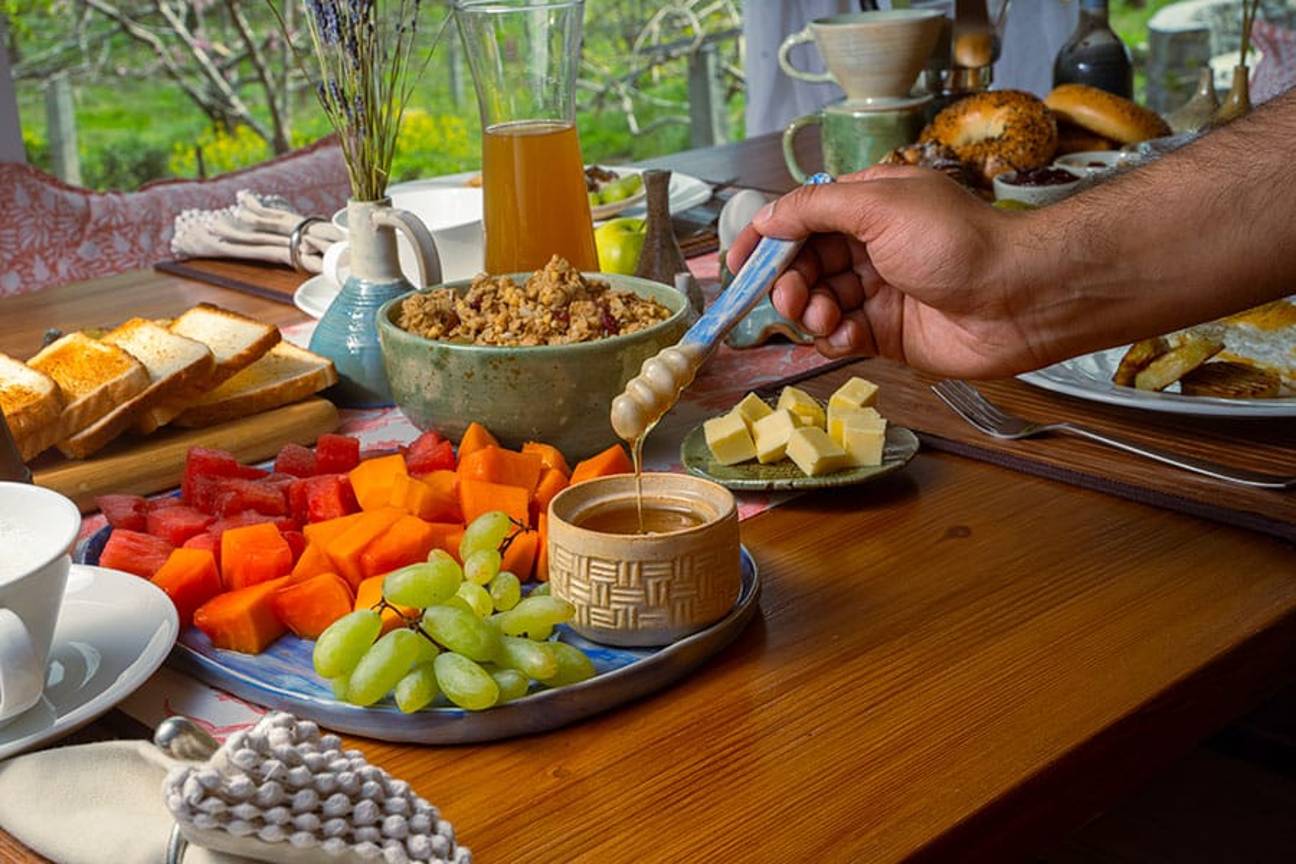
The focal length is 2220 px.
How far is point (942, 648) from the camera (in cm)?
104.1
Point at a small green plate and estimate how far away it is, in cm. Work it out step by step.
Position in the image: (789, 470)
Opposite edges: (689, 470), (910, 458)
Span in pixels = sqrt((910 - 689)^2 + (470 - 458)^2) = 221 px
Actual span: about 12.2 cm
Distance = focal length * actual span / span in pixels = 2220 * 12.2 / 221 = 122.6 cm
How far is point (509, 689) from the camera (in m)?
0.974
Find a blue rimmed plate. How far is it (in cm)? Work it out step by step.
Position in the image: (442, 719)
Opposite edges: (177, 667), (748, 621)
Span in pixels = sqrt((748 - 177)^2 + (667 - 621)^2) = 573 px
Actual span: about 25.8 cm
Distance = focal length * actual span / span in pixels = 2220 * 25.8 / 573 = 100.0 cm
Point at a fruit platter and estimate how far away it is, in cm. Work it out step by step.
Position in the image: (389, 586)
Opposite edges: (95, 534), (723, 644)
Span in pixels = sqrt((723 - 95)^2 + (644 - 534)^2) = 638 px
Actual span: about 30.3 cm
Distance = focal length * actual span / span in pixels = 2220 * 30.3 / 638 = 105.4 cm
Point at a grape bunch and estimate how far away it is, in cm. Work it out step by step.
Position in the image: (454, 632)
Opposite edges: (313, 658), (572, 609)
Span in pixels = sqrt((572 - 313)^2 + (658 - 609)^2) = 264 px
Actual span: about 11.8 cm
Distance = focal length * actual span / span in pixels = 2220 * 11.8 / 264 = 99.2 cm
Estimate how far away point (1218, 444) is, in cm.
127.2
